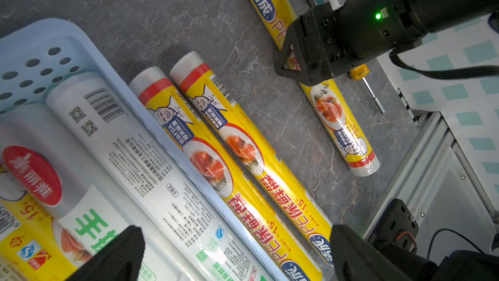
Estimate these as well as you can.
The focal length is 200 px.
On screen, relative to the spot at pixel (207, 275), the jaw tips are higher.
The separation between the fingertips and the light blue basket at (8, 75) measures 17.0 cm.
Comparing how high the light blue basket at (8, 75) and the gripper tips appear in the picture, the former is higher.
